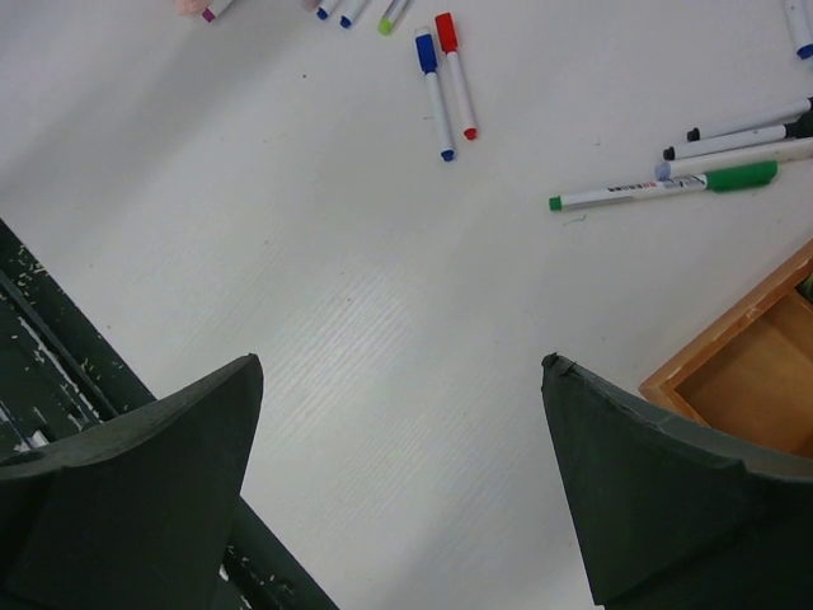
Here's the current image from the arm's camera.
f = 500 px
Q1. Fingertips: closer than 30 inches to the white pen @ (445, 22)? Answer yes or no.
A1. Yes

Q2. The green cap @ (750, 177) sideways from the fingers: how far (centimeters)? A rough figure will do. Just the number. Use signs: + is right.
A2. 22

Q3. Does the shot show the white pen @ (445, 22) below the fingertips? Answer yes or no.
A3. No

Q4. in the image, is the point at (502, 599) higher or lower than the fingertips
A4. Lower

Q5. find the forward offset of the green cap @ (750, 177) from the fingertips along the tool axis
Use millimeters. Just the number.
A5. 180

